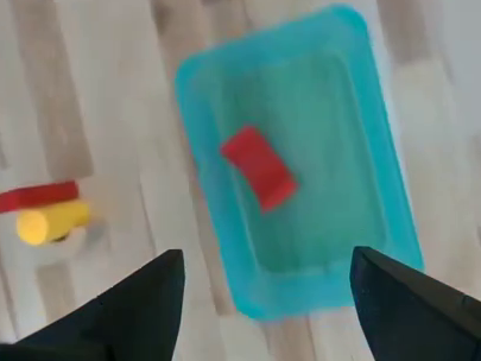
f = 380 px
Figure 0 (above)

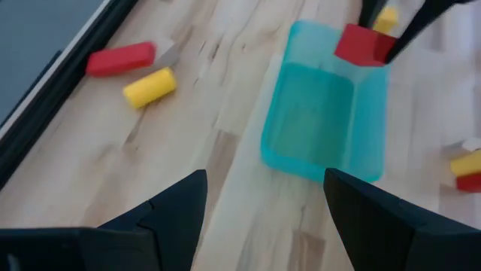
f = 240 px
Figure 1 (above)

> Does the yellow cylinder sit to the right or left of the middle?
left
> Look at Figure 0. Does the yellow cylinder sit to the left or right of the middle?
left
